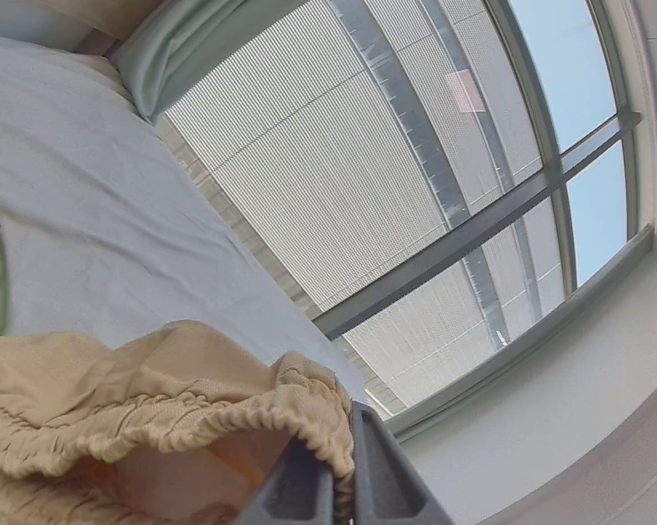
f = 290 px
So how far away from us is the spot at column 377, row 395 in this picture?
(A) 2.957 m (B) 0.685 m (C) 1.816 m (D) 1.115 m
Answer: C
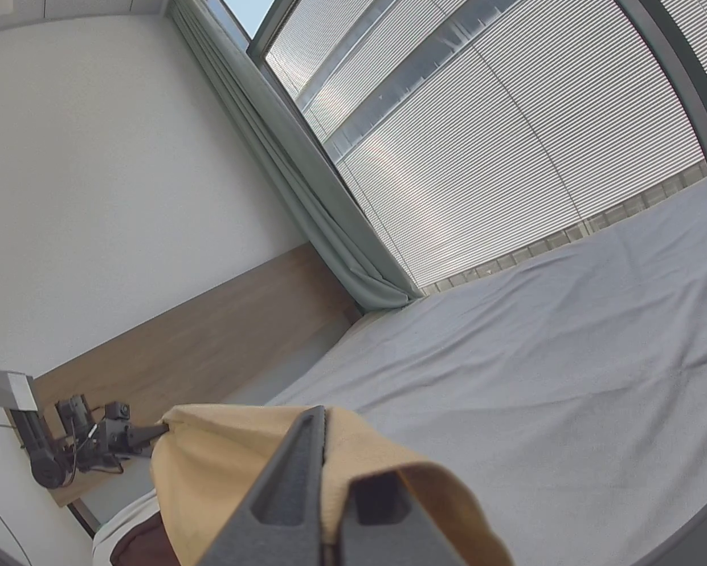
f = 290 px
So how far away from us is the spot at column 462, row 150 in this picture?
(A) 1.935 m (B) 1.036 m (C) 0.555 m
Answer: B
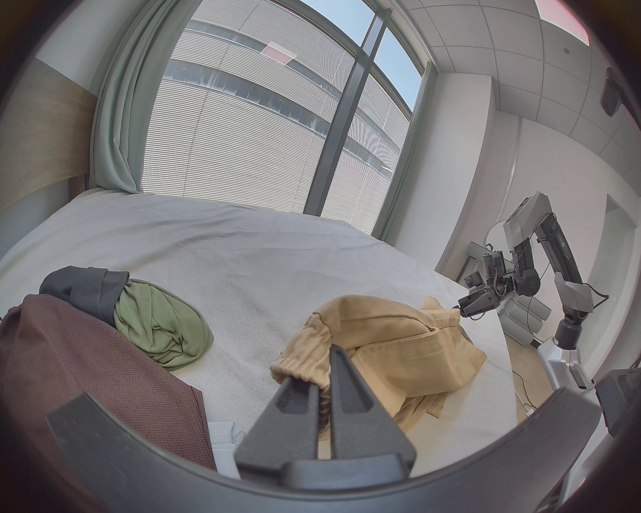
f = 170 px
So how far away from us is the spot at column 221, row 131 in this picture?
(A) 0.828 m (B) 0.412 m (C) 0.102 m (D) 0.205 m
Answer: A
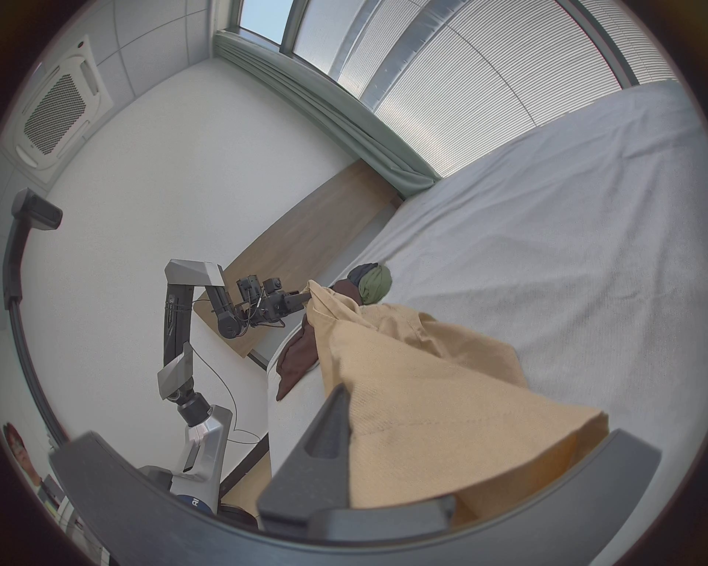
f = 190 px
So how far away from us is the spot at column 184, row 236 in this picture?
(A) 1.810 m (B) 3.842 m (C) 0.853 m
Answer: C
